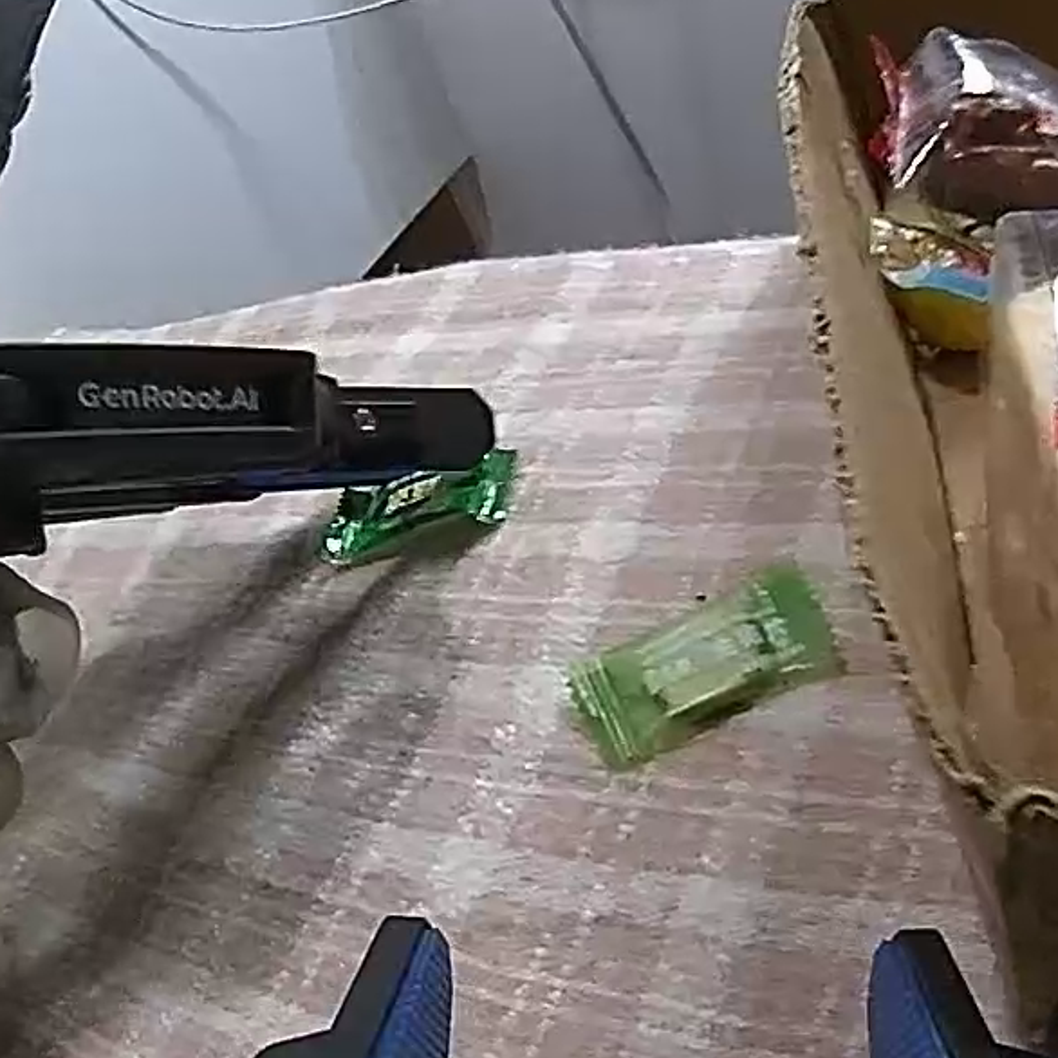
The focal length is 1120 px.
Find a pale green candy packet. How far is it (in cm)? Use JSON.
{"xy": [755, 641], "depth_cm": 19.4}
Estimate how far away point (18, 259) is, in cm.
44.5
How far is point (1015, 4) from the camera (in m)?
0.247
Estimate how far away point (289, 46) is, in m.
0.576
